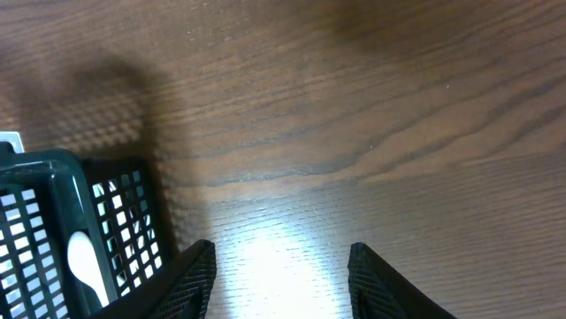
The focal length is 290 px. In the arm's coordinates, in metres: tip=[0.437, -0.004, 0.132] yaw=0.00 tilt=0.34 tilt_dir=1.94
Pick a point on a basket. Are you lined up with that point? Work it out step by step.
Basket: at (67, 195)
Spot straight below the gripper: (303, 181)
Gap right in the picture ≈ -0.215 m
Gap up in the picture ≈ -0.019 m
Picture right, in the arm's axes = (cos(yaw), sin(yaw)) = (cos(0.00), sin(0.00)) = (1.000, 0.000)
Picture up, in the arm's axes = (-sin(yaw), cos(yaw)) = (0.000, 1.000)
Move = gap right · picture right + gap up · picture up = -0.215 · (1.000, 0.000) + (-0.019) · (0.000, 1.000) = (-0.215, -0.019) m
Goal = tip + move = (0.437, -0.004) + (-0.215, -0.019) = (0.222, -0.023) m
Length of the move = √((-0.215)² + (-0.019)²) = 0.216 m
Lined up (within 0.02 m)? 0.216 ≥ 0.02, so no
